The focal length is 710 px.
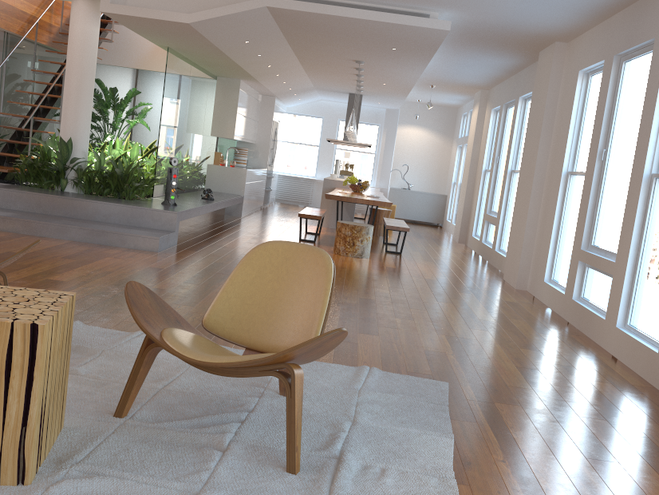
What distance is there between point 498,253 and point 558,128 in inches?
101

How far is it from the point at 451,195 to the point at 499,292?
8.20 m

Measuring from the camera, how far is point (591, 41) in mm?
6655

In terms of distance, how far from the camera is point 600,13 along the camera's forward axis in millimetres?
6127

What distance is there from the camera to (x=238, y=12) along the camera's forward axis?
6.90 metres

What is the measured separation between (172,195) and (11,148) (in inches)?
98.0

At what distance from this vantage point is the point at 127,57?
1235 cm

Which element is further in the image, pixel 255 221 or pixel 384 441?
pixel 255 221

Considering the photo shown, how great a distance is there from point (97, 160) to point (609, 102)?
570 centimetres

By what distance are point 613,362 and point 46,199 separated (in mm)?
5903

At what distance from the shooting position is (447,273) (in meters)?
8.38

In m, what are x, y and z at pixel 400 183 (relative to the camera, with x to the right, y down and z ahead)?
(1.63, -1.49, 16.32)

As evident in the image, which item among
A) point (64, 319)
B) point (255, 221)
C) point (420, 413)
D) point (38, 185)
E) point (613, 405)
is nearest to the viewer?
point (64, 319)

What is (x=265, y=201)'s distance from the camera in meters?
14.7

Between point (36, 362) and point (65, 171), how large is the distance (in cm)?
659

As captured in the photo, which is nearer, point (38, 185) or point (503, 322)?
point (503, 322)

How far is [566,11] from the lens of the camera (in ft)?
20.4

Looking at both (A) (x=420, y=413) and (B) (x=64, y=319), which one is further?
(A) (x=420, y=413)

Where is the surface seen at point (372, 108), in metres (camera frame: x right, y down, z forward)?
(1.01, -3.29, 16.70)

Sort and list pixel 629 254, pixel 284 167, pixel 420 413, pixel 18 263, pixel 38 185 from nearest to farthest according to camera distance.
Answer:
pixel 420 413, pixel 629 254, pixel 18 263, pixel 38 185, pixel 284 167

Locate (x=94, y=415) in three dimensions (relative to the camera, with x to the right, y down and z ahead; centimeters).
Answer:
(-93, 66, 282)

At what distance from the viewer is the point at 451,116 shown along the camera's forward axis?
16.1m

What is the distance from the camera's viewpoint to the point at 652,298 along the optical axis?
4.78 metres
